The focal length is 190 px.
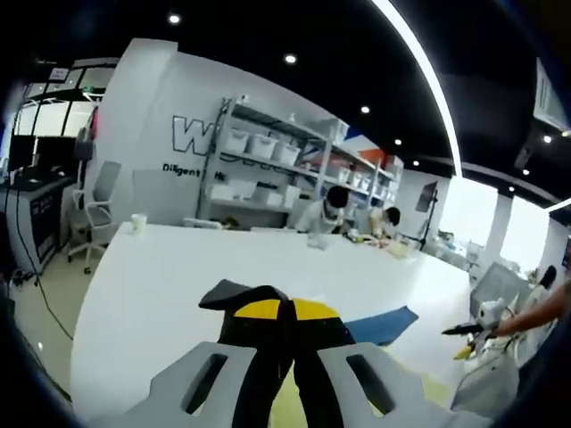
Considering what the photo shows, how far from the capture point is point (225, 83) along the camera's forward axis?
2084mm

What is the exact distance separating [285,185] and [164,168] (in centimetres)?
167.2

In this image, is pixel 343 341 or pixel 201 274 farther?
pixel 201 274

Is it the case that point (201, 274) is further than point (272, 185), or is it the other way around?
point (272, 185)

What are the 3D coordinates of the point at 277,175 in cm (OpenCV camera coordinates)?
(-17.9, -61.2, 300.2)

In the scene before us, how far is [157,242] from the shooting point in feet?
2.028

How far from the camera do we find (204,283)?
49.0cm

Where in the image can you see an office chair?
(94, 209)

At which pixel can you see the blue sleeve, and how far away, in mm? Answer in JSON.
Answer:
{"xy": [379, 325], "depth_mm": 458}

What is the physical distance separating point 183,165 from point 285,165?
132.3 cm

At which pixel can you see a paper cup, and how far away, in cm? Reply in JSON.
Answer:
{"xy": [138, 221], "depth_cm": 57.8}

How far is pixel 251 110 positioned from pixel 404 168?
5540 mm

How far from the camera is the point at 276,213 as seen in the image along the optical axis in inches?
120.00

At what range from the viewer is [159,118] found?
1.727 meters

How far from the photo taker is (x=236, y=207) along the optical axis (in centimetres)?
263.1

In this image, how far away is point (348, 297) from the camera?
60.9 centimetres

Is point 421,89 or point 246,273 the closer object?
point 246,273

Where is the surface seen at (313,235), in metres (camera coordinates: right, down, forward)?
(0.155, 0.143, 1.190)

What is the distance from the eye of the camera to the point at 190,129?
204.2 centimetres

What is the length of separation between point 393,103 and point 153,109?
12.489ft
